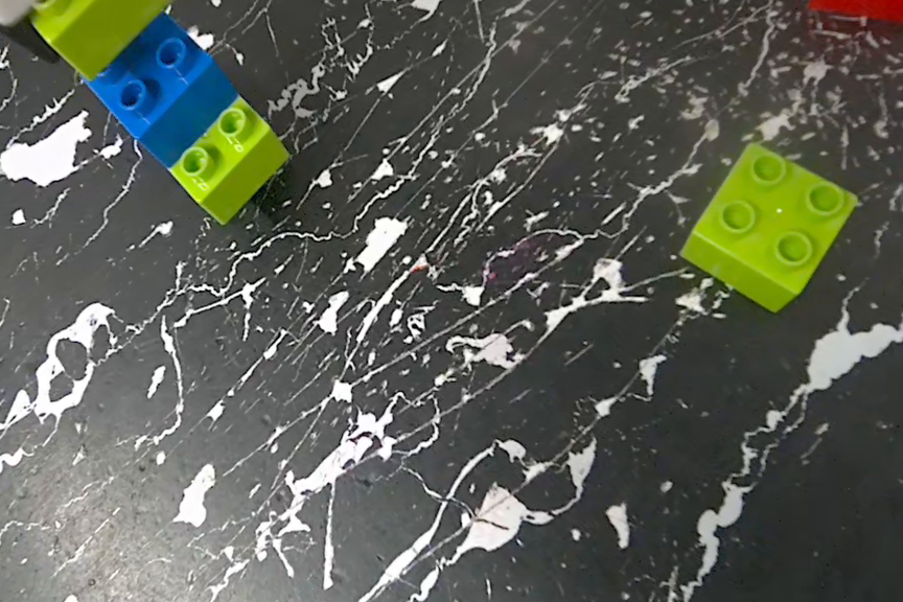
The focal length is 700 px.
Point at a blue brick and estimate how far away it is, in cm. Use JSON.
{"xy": [166, 89], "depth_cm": 20.4}
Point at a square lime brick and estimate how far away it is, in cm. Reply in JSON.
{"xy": [765, 232], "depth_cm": 19.5}
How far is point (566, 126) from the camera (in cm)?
23.6
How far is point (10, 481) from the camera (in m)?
0.246
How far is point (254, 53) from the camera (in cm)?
27.0
